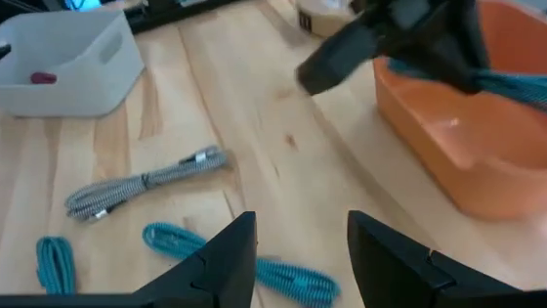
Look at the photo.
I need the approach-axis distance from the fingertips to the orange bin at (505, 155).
Approximately 17.6 cm
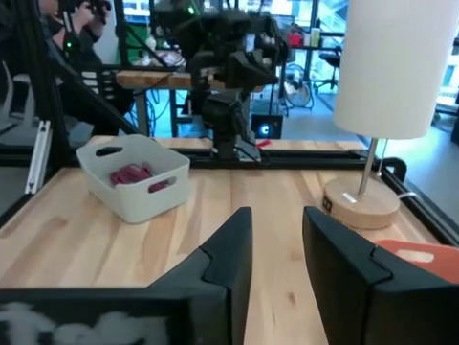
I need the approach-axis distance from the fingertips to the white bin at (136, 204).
Approximately 35.5 cm
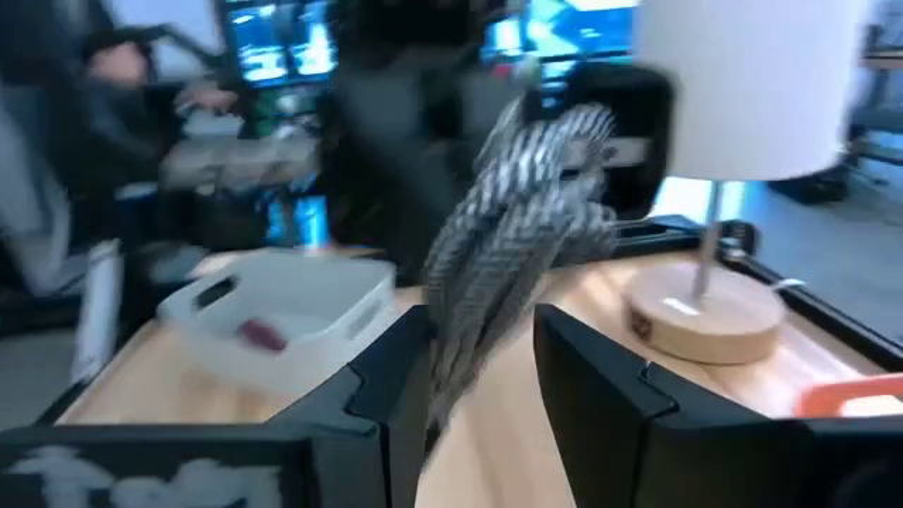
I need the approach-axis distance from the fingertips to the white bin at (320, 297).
Approximately 36.8 cm
